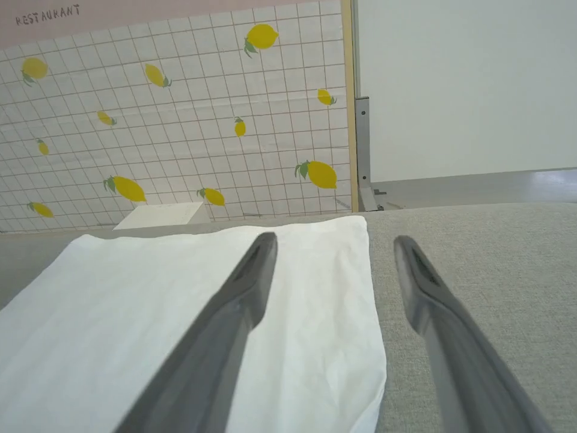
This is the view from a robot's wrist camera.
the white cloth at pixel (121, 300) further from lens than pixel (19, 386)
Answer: Yes.
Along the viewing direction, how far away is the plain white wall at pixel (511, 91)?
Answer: 79.8 cm.
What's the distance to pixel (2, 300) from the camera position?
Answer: 31.1 cm.
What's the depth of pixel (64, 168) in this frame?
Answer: 95.4 cm.
